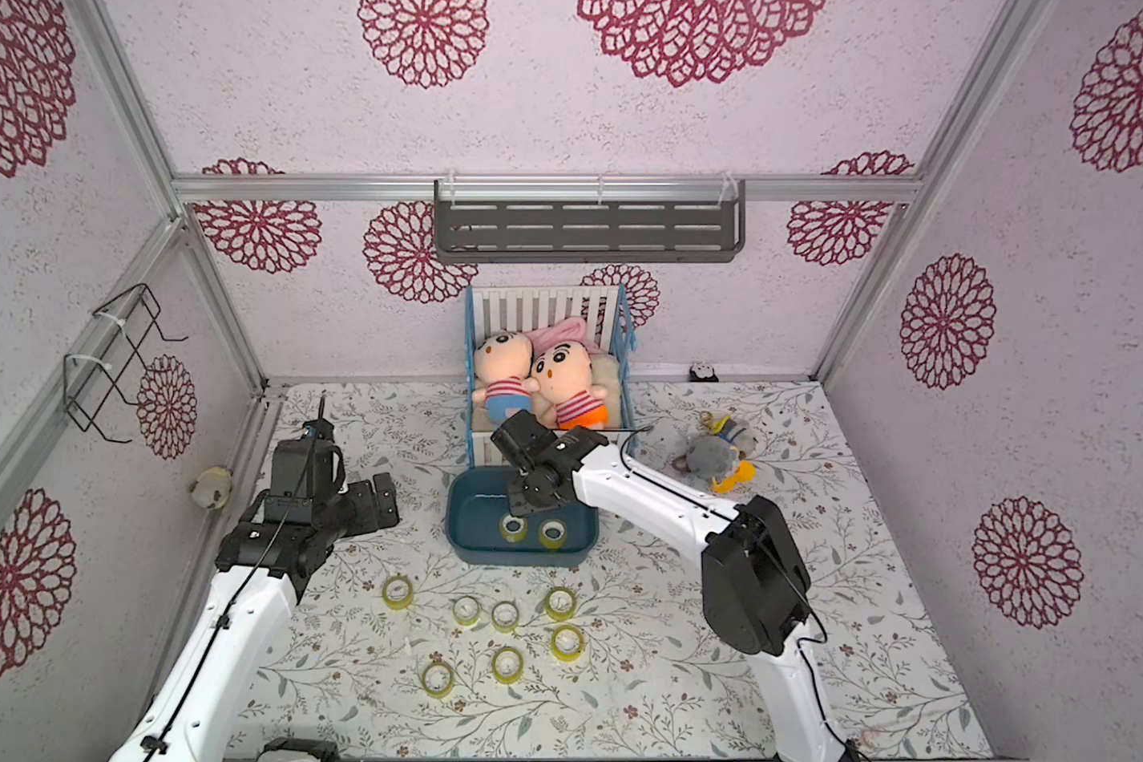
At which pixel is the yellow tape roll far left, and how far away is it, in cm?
(397, 592), 94.5 cm
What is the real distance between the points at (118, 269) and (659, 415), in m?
0.941
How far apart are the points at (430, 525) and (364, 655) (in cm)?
23.6
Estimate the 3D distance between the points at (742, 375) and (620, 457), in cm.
73.0
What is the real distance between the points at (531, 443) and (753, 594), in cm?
31.7
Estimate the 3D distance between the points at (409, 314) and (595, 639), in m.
0.688
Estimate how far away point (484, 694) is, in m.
0.847
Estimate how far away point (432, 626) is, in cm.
91.0
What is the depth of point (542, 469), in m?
0.695
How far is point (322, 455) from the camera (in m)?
0.620
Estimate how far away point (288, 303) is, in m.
1.136
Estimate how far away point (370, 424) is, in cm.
117.2
